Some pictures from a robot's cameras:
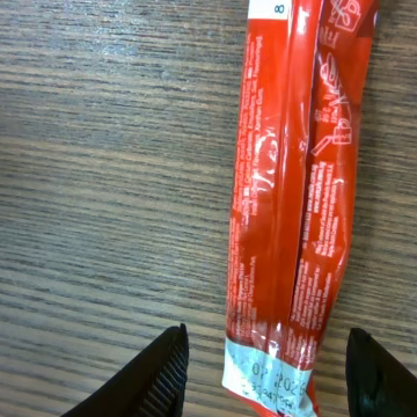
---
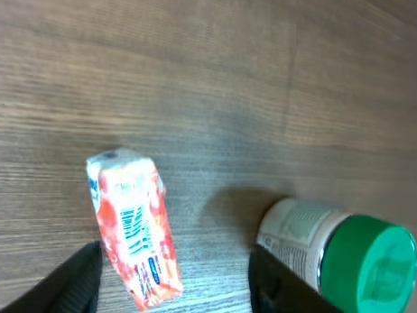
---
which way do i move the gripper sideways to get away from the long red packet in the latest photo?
Right
